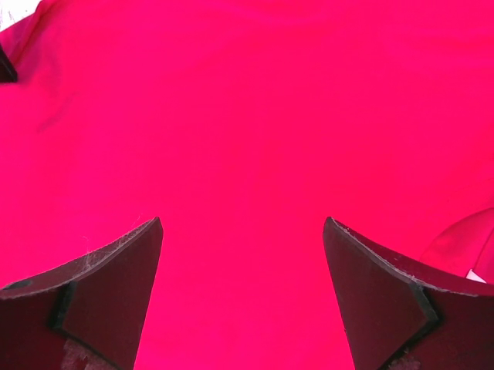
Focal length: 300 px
Determine the axial distance between the fingertips and the red fabric seen at (239, 121).
[A] 145mm [B] 66mm [C] 30mm [D] 318mm
[A] 145mm
